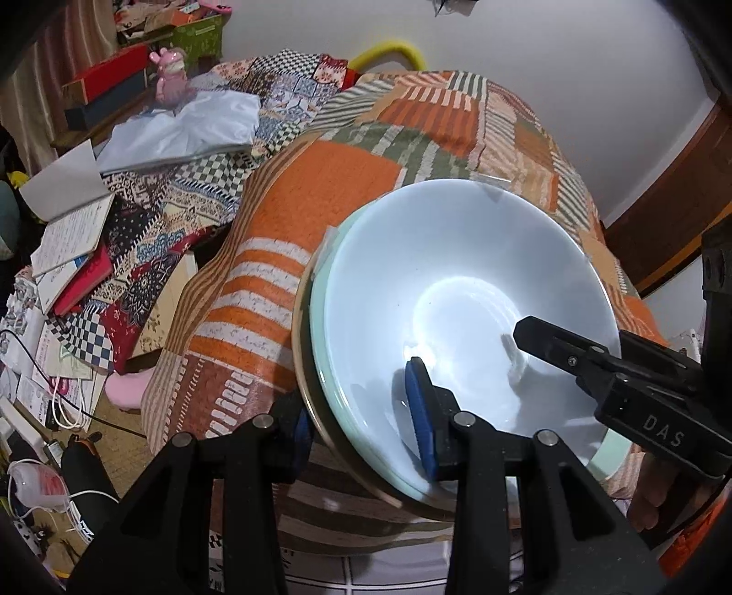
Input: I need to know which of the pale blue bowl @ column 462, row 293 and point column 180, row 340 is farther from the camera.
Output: Point column 180, row 340 lies farther out.
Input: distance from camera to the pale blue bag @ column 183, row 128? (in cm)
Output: Looks like 42.8 cm.
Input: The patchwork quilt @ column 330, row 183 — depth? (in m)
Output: The depth is 0.256 m.
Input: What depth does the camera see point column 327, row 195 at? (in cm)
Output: Point column 327, row 195 sits about 24.5 cm away.
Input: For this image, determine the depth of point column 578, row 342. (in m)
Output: About 0.102 m from the camera.
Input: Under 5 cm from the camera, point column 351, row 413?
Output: no
